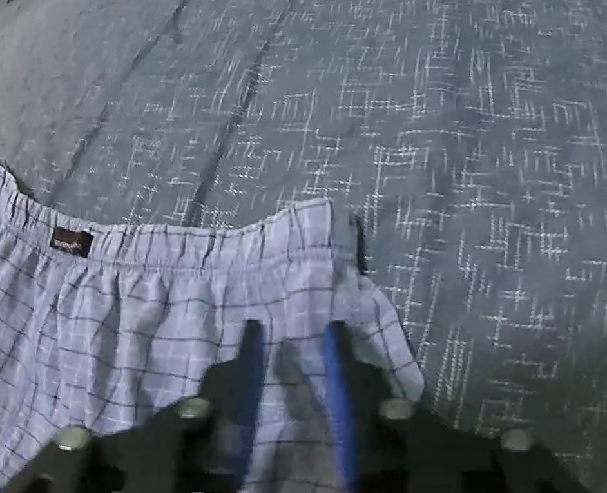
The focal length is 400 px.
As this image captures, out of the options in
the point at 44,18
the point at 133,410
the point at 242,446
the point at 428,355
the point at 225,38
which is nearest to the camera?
the point at 242,446

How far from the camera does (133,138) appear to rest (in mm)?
215

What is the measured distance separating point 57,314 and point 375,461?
193mm

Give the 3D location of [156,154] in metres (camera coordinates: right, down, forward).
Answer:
(-0.079, -0.050, 0.202)

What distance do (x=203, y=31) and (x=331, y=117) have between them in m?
0.142

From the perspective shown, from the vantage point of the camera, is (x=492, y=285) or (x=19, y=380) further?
(x=19, y=380)

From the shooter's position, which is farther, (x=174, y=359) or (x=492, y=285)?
(x=174, y=359)

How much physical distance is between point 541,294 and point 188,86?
215 mm

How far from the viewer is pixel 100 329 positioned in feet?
0.581

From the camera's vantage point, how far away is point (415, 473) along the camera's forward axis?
0.218 feet

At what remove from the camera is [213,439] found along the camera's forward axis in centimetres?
7.9

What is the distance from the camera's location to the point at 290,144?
18.0 cm

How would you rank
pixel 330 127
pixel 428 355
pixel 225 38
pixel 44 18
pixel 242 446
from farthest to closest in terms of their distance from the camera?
pixel 44 18, pixel 225 38, pixel 330 127, pixel 428 355, pixel 242 446

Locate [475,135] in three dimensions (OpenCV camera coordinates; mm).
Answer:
(75, -48, 156)

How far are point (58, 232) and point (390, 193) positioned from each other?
181 millimetres

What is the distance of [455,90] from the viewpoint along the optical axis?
0.169 m

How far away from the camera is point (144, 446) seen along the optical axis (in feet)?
0.236

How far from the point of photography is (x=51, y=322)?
194 mm

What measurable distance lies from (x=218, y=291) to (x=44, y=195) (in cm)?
15.3

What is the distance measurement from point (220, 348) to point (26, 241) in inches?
5.71

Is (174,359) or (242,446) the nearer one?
(242,446)

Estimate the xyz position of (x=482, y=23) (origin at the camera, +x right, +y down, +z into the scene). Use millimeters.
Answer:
(103, -125, 184)

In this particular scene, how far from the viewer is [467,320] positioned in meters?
0.128
